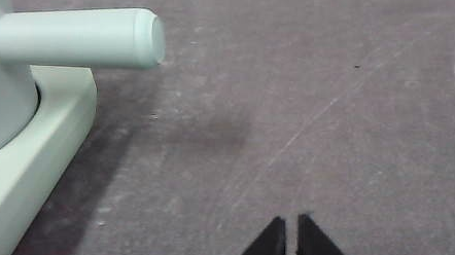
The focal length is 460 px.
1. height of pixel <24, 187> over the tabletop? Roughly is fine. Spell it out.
Forty-six millimetres
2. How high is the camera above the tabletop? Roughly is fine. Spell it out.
Two hundred eleven millimetres
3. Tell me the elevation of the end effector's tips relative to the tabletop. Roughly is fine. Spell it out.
One hundred seventeen millimetres
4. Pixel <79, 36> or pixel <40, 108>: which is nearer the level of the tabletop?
Pixel <40, 108>
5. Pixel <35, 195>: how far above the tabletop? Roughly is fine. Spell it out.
Thirty-five millimetres
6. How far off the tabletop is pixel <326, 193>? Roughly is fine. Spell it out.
Zero millimetres
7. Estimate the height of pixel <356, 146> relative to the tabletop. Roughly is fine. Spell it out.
Zero millimetres
